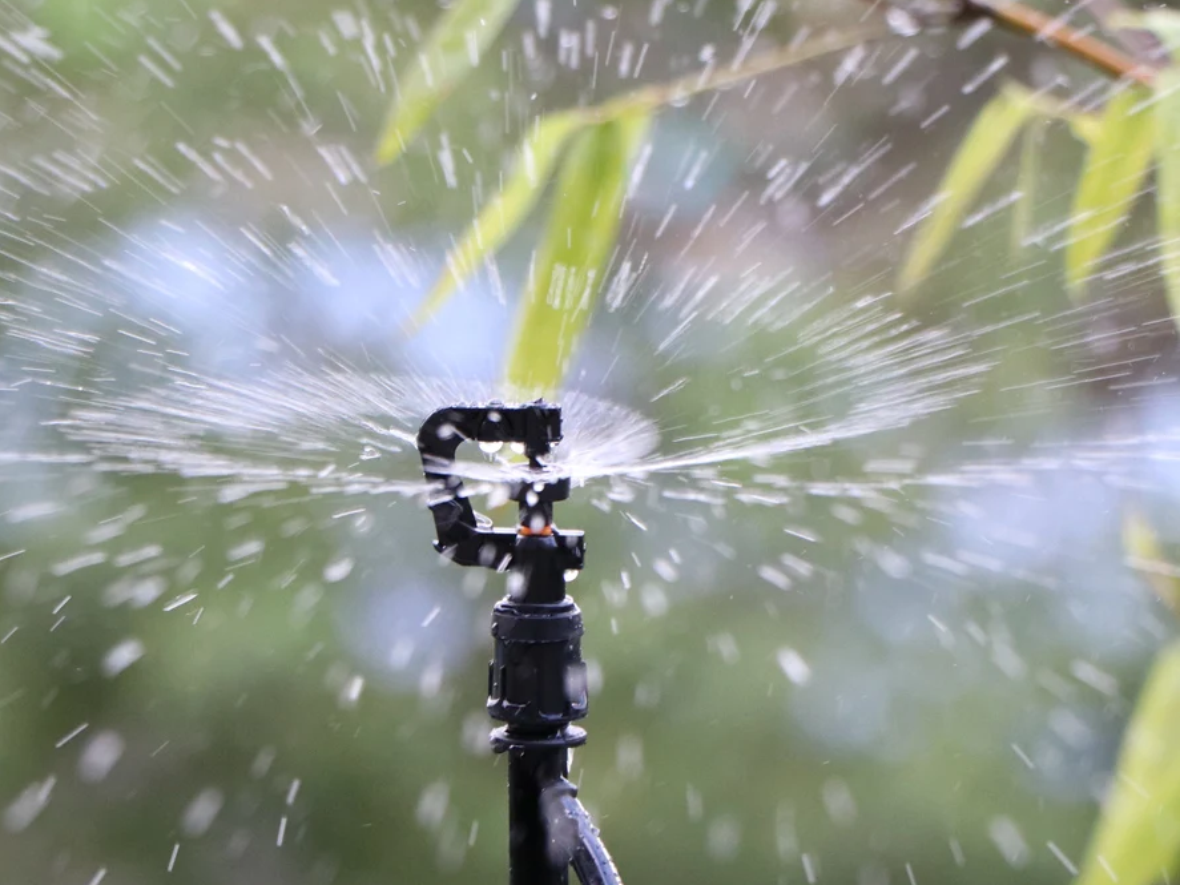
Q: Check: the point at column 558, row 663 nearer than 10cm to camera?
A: no
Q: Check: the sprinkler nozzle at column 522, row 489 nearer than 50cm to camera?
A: yes
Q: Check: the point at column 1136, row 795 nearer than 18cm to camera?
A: no
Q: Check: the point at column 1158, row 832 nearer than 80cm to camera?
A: yes
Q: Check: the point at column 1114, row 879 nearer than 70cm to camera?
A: yes
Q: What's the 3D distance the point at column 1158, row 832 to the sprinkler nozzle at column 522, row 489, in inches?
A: Approximately 6.3in.
